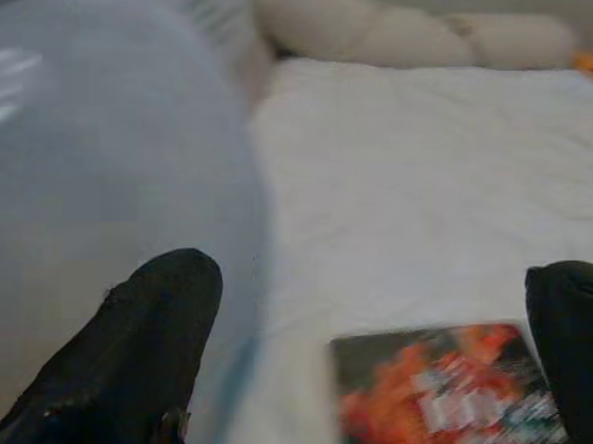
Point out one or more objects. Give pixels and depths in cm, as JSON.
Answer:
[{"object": "book", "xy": [450, 423], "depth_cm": 29.3}]

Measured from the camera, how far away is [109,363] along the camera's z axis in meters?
0.064

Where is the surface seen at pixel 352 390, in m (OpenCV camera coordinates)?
(0.037, 0.112, 0.317)

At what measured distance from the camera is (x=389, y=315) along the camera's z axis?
15.27 inches

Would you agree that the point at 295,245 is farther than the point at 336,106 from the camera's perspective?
No

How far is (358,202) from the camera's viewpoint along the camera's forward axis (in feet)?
1.808

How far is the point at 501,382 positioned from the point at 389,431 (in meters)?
0.088

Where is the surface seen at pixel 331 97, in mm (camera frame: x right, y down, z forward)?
(63, -215, 863)

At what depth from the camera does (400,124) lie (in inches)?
30.70

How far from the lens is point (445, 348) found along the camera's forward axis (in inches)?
13.46

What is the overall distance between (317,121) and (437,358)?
20.35 inches

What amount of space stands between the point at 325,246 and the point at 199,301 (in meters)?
0.383

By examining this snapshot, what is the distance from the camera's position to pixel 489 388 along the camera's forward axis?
0.313 meters

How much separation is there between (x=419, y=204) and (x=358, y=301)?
0.624 ft

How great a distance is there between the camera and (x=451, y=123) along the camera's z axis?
790mm

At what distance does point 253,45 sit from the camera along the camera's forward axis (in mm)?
903

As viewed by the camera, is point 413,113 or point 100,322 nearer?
point 100,322

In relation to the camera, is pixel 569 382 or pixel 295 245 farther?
pixel 295 245
